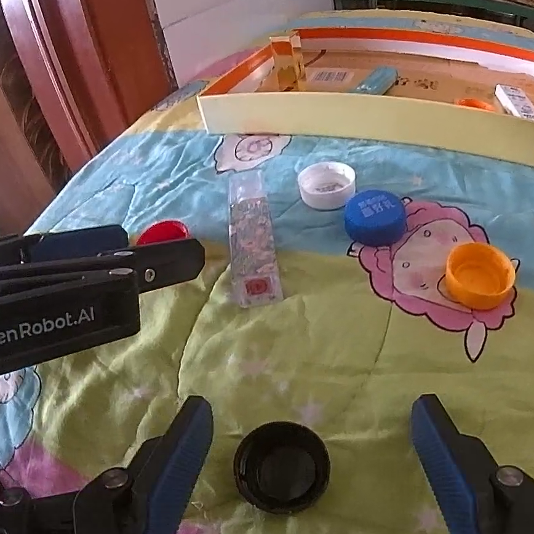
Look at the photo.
The horizontal direction the black cap at [282, 466] must move in the image to reach the blue cap at [374, 213] is right.
toward the white cap at [326, 185], the camera-relative depth direction for the black cap at [282, 466]: farther
Vertical direction in the photo, the white cap at [326, 185] to the black cap at [282, 466]: down.
toward the black cap at [282, 466], the camera-relative depth direction for the blue cap at [374, 213]: closer
In image terms, the vertical direction the blue cap at [374, 213] must move to reach the black cap at [282, 466] is down.
